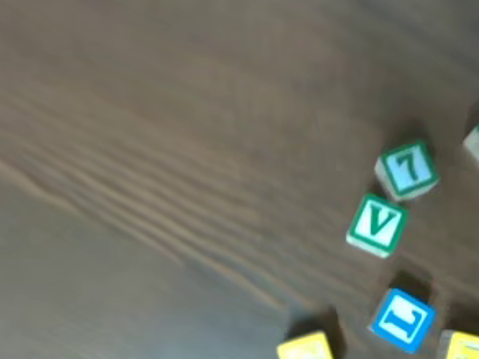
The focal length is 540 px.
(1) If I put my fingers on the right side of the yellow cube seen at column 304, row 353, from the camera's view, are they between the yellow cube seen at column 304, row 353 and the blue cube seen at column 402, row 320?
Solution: Yes.
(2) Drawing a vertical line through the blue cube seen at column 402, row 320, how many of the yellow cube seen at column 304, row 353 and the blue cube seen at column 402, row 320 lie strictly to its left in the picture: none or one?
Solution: One.
